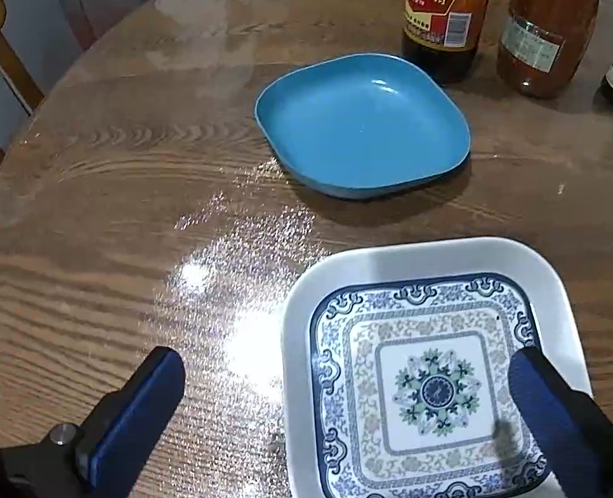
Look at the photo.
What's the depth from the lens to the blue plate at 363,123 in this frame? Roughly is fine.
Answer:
0.27 metres
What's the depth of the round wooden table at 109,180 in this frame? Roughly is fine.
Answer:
0.27 metres
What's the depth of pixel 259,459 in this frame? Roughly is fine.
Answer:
0.18 metres
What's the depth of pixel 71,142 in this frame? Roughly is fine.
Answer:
0.30 metres
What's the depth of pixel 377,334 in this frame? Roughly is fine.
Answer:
0.19 metres
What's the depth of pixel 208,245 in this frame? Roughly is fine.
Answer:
0.24 metres
